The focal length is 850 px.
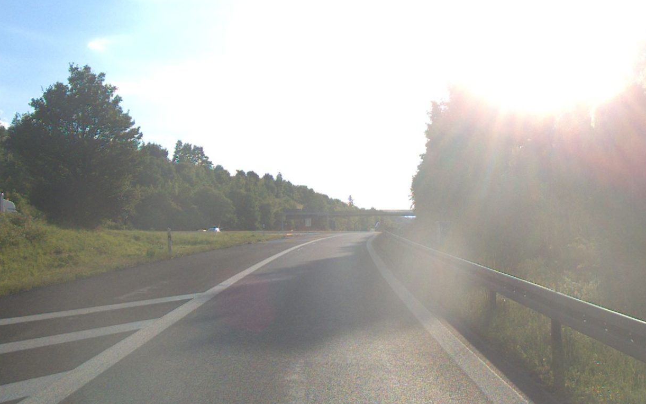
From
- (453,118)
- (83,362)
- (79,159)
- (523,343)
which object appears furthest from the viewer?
(453,118)

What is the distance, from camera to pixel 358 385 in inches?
300

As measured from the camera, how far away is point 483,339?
35.5 ft

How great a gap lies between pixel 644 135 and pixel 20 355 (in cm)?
1813

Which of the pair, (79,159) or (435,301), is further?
(79,159)

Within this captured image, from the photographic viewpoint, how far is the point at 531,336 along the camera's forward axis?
1022cm

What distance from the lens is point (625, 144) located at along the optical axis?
25127 millimetres

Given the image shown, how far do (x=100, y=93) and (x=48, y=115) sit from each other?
109 inches

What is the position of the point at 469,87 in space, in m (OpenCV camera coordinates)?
(9.92, -7.39, 57.81)

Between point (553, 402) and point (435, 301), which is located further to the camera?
point (435, 301)

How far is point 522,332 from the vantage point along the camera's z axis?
34.4ft

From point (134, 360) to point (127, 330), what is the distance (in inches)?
93.7

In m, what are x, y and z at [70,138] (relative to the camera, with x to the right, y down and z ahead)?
(-11.83, -2.82, 40.14)

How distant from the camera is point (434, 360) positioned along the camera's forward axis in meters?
9.07

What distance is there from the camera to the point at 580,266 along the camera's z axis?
1842 cm

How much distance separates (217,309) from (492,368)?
6199 millimetres

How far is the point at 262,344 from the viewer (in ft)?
33.2

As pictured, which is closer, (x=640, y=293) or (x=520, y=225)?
(x=640, y=293)

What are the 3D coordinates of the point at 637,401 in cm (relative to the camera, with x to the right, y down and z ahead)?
(243, 147, 657)

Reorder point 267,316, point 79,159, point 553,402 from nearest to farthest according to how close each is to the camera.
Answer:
point 553,402 < point 267,316 < point 79,159

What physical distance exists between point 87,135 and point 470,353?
122 ft

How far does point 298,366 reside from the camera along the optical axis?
870 centimetres

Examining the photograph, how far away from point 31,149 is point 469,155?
28.5 m
